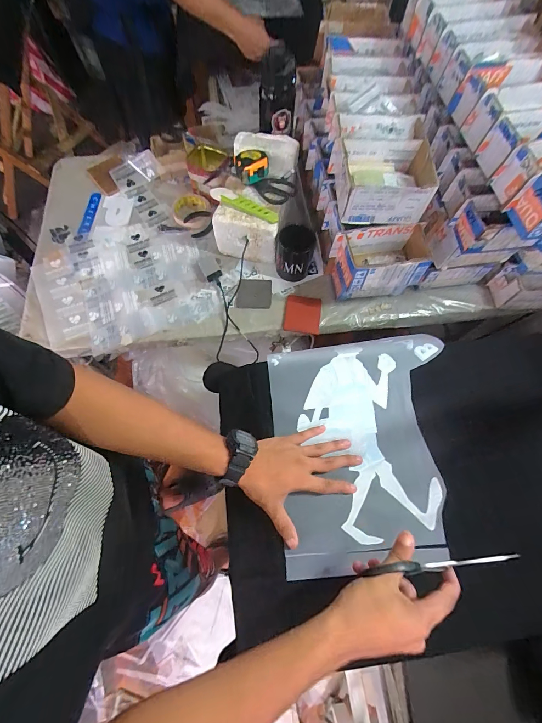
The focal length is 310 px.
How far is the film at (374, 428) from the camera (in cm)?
48.2
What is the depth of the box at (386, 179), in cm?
59.6
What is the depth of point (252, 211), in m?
0.657
